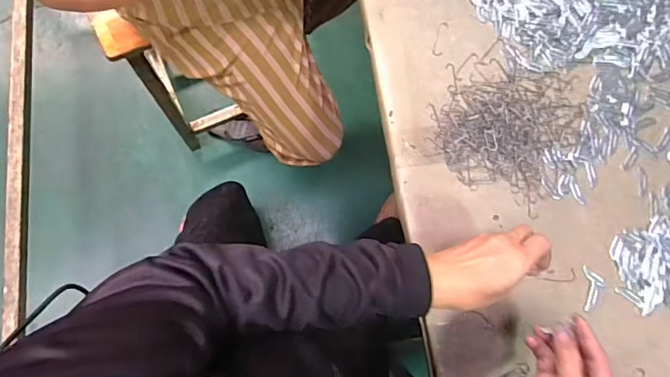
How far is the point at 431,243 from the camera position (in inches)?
21.22

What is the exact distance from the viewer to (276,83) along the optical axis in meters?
0.68

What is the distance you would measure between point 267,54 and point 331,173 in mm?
655

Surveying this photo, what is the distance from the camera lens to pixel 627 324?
0.54 meters

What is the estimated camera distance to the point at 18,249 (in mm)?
907

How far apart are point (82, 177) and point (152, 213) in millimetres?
212

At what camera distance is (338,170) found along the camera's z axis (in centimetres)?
129.0

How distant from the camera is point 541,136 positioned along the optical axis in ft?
1.85

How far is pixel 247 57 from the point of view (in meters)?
0.65

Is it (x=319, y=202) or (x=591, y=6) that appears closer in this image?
(x=591, y=6)

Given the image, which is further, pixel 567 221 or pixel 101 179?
pixel 101 179

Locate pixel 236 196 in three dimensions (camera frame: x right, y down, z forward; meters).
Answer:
(-0.179, 0.015, 0.822)

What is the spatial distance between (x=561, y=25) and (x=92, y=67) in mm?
1200

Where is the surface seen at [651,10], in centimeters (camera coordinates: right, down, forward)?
(40.7, -22.9, 59.7)

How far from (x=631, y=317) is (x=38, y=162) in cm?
133.7

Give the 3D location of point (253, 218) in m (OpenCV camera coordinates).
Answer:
(-0.151, 0.055, 0.842)

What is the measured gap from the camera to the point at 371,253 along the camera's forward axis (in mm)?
411

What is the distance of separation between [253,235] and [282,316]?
0.45 metres

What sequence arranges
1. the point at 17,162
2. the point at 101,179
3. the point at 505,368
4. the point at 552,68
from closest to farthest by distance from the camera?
the point at 505,368 < the point at 552,68 < the point at 17,162 < the point at 101,179

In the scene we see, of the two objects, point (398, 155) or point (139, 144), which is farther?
point (139, 144)

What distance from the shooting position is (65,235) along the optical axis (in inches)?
47.11

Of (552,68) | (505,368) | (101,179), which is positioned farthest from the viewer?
(101,179)

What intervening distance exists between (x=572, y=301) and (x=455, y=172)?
0.20 metres
